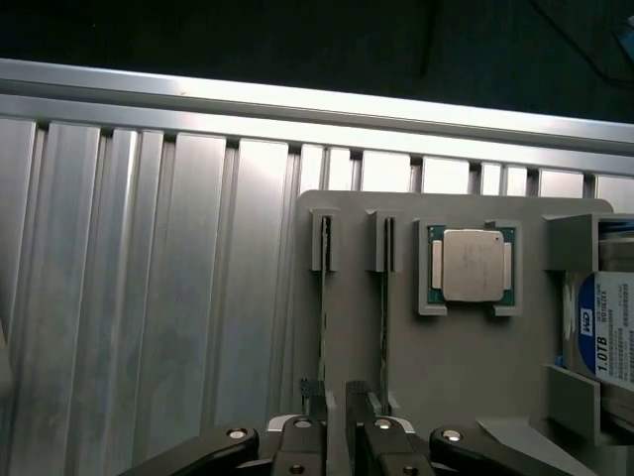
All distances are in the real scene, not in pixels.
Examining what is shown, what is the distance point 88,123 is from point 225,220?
0.346 feet

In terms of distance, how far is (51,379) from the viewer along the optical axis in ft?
0.771

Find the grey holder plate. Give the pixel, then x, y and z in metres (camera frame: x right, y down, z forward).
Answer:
(466,377), at (0.094, 0.084, 0.243)

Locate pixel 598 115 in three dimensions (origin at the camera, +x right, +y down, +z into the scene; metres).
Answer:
(0.872, -0.391, 1.190)

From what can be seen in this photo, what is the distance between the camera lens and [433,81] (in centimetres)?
114.5

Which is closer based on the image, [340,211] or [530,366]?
[340,211]

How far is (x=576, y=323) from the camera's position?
0.230m

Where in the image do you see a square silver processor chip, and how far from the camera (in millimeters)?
(473,266), 232 millimeters

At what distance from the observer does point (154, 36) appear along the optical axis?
1091 mm

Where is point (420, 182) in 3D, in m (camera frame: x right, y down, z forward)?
(0.068, -0.039, 0.256)

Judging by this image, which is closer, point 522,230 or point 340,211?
point 340,211

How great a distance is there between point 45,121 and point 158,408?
192 mm

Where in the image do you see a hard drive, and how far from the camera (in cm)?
(606, 332), 20.7 cm

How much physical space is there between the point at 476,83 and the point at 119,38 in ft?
3.416

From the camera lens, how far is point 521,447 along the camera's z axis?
0.212 m

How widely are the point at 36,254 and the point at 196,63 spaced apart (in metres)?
1.010

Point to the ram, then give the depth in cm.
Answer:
[324, 328], 22.5 cm

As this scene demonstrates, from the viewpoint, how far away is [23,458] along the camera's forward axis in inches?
9.12

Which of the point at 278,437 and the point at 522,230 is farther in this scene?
the point at 522,230

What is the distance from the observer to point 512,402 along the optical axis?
0.244 metres

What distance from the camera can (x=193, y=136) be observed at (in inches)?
9.73
